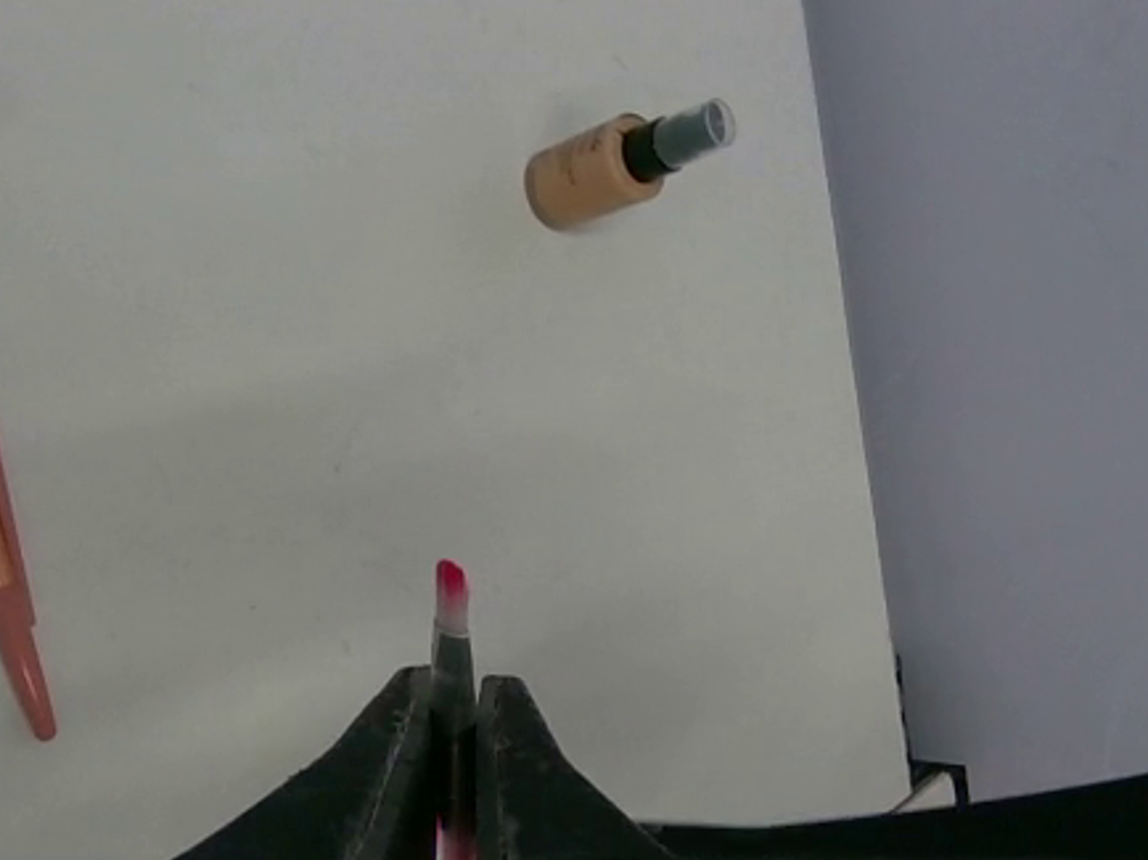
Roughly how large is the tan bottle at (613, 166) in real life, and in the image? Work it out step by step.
Real size: about 9.5 cm
Opposite edges: (529, 203), (731, 116)
Apparent size = sqrt((731 - 529)^2 + (203 - 116)^2) = 220 px
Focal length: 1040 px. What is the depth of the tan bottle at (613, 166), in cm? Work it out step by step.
Distance = focal length * real size / apparent size = 1040 * 9.5 / 220 = 44.9 cm
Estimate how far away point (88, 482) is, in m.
0.33
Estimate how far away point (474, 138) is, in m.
0.44
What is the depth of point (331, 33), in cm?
39.1
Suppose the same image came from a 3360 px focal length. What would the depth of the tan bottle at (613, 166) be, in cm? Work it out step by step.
Distance = focal length * real size / apparent size = 3360 * 9.5 / 220 = 145.1 cm
